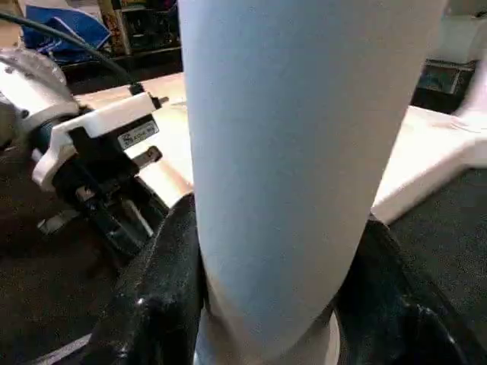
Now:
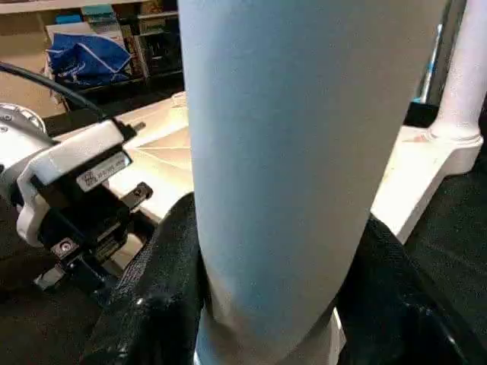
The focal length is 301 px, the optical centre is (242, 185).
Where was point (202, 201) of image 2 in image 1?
on the gripper
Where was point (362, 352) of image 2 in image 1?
on the gripper
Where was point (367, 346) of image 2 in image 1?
on the gripper
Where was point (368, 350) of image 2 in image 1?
on the gripper
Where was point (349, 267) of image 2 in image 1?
on the gripper
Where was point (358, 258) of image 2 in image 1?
on the gripper
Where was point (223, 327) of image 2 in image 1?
on the gripper
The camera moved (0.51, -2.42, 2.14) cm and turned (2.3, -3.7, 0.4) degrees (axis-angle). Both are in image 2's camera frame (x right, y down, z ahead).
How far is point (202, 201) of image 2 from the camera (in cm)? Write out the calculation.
Same point in image 1: it moves with the camera, so can't triangulate
Estimated depth ≈ 6.2 cm
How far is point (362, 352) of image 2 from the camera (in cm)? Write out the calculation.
Same point in image 1: it moves with the camera, so can't triangulate
Estimated depth ≈ 6.8 cm
